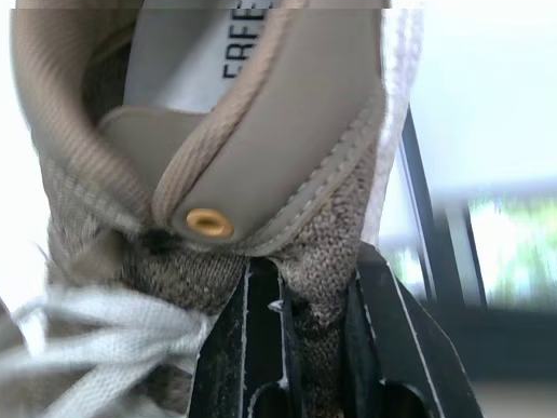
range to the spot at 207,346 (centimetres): 6.5
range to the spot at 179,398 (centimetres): 8.6
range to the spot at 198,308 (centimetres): 8.4
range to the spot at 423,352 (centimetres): 6.4
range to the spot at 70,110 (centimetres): 6.8
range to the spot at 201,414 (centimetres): 5.9
